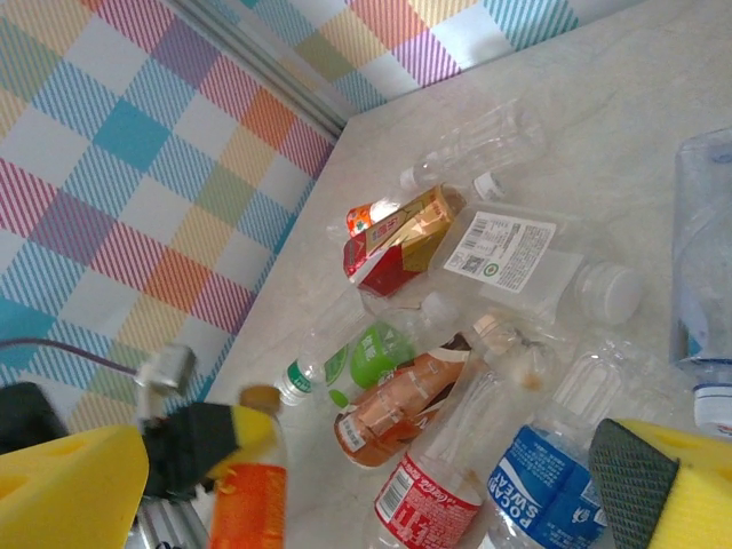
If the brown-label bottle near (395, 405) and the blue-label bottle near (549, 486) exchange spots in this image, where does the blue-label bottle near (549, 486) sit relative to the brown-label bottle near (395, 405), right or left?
left
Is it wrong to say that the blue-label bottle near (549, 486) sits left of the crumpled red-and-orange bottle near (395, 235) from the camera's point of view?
yes
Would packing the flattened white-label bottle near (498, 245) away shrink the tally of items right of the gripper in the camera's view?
yes
